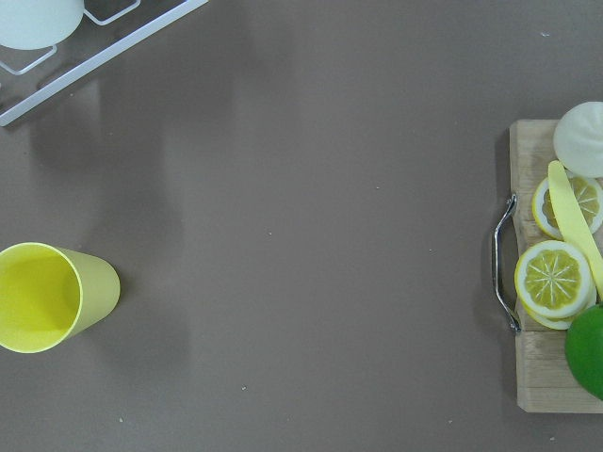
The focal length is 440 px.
Please report the distance between the lens and the yellow cup seen at 47,297.
(A) 0.180 m
(B) 1.369 m
(C) 0.696 m
(D) 0.354 m
-> (D) 0.354 m
Between the yellow cup seen at 47,297 and the spot at pixel 308,433, how far is it?
(A) 0.240 m
(B) 0.146 m
(C) 0.645 m
(D) 0.393 m
-> (A) 0.240 m
Say the depth of the spot at pixel 322,352.
(A) 0.627 m
(B) 0.365 m
-> (B) 0.365 m
What distance is the spot at pixel 308,433 from the camera at?
(A) 0.360 m
(B) 0.188 m
-> (A) 0.360 m
